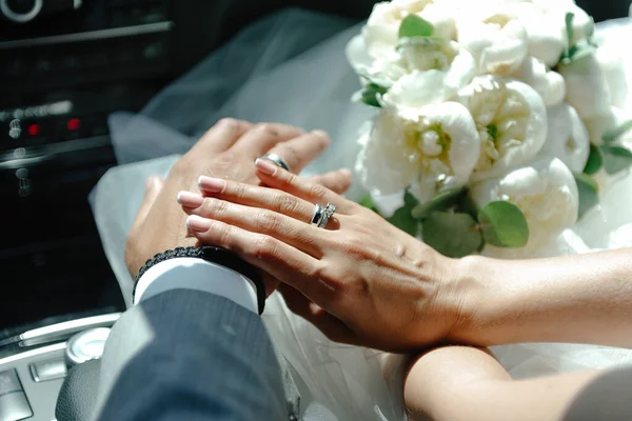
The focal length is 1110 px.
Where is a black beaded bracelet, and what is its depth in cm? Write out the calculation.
Location: (211, 258)
Endpoints: (147, 260), (260, 277)
Apparent size = √((260 - 147)² + (277 - 260)²) = 114 px
Real size ≈ 6.8 cm
Depth = focal length · real size / apparent size = 1110 · 6.8 / 114 = 66.2 cm
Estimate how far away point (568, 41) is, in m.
0.74
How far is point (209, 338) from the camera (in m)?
0.57
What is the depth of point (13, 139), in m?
0.87
